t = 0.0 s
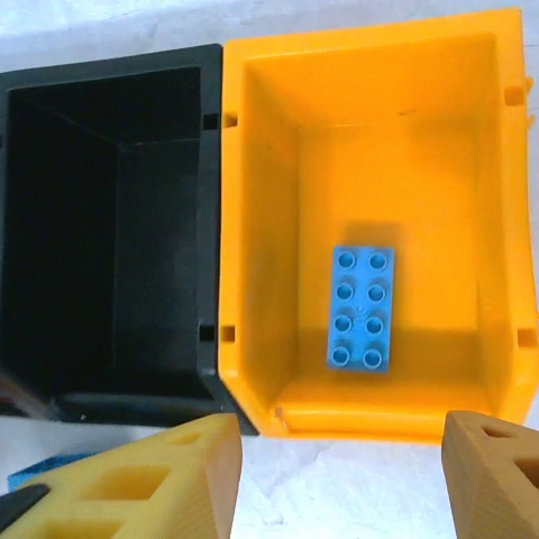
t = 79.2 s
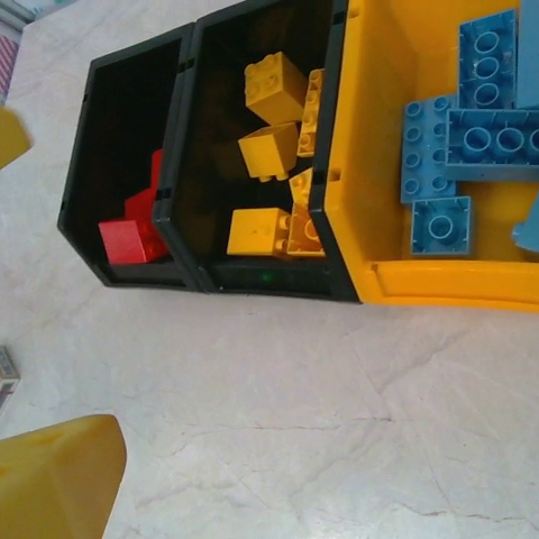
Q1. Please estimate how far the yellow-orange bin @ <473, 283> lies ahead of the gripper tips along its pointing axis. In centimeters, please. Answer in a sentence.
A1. The approach-axis offset between the TCP and the yellow-orange bin @ <473, 283> is 11.5 cm.

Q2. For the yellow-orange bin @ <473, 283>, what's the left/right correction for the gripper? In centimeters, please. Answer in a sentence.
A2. The side-to-side move that centers the gripper on the yellow-orange bin @ <473, 283> is 6.4 cm right.

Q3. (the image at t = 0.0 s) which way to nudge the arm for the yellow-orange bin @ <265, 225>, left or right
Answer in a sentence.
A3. The yellow-orange bin @ <265, 225> is positioned to the gripper's left.

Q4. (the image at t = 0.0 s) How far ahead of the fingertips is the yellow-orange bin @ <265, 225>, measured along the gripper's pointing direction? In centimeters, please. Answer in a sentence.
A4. The along-axis distance from the fingertips to the yellow-orange bin @ <265, 225> works out to 12.6 cm.

